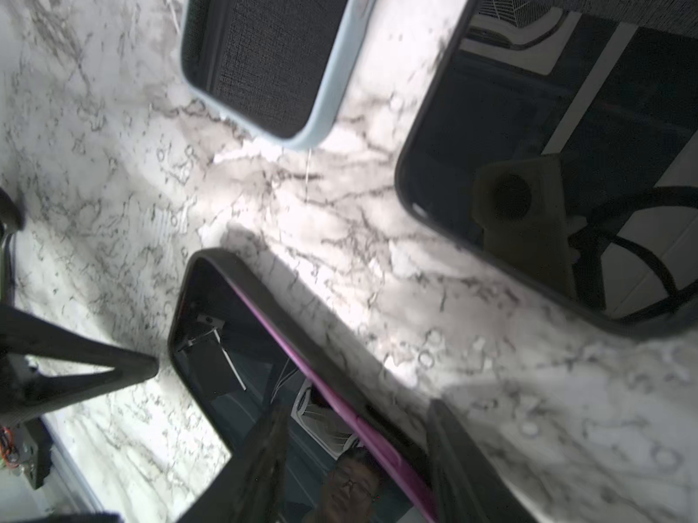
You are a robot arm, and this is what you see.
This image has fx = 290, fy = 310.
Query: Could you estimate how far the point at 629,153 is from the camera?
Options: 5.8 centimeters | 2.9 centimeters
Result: 5.8 centimeters
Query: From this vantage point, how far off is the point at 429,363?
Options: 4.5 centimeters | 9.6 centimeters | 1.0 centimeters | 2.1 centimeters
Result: 9.6 centimeters
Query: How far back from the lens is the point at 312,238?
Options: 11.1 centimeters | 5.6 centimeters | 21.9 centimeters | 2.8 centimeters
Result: 11.1 centimeters
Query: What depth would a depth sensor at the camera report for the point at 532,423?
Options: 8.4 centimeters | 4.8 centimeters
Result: 8.4 centimeters
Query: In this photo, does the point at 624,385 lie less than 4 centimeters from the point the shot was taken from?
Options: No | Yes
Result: No
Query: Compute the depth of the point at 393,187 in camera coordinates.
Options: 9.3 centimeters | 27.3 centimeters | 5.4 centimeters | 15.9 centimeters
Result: 9.3 centimeters
